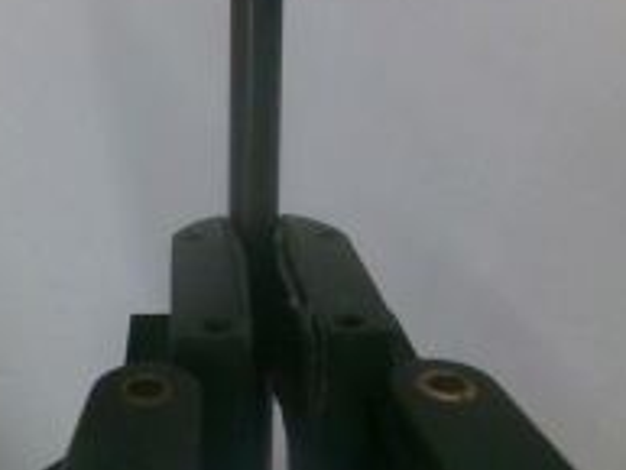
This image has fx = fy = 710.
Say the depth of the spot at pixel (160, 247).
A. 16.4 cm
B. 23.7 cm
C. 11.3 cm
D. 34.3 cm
A. 16.4 cm
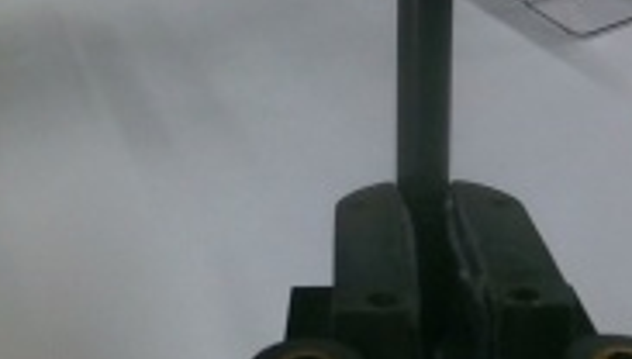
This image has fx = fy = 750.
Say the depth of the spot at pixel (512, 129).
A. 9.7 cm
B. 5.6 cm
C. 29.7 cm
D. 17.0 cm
C. 29.7 cm
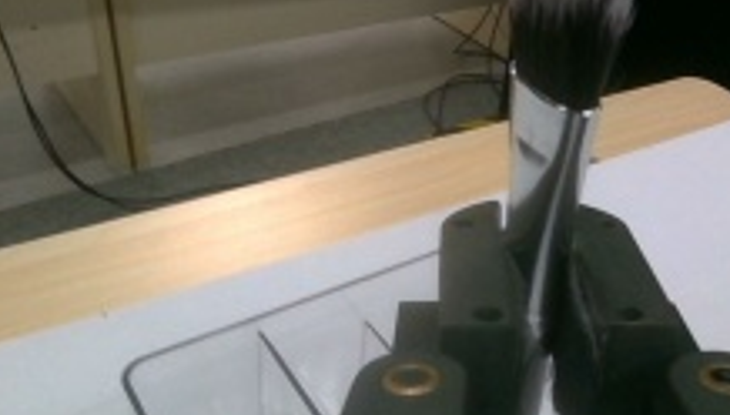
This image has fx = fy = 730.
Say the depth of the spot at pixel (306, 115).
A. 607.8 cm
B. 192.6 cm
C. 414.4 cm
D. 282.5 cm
B. 192.6 cm
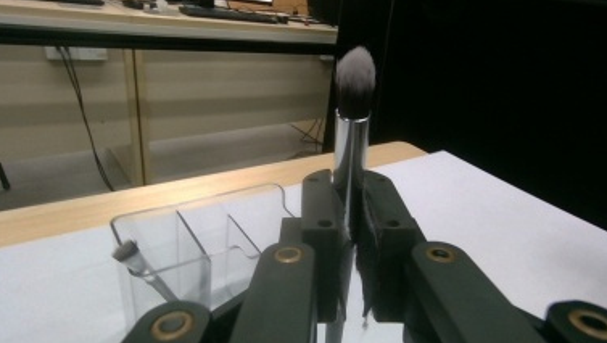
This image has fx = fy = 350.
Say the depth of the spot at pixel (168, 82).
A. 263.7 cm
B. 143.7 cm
B. 143.7 cm
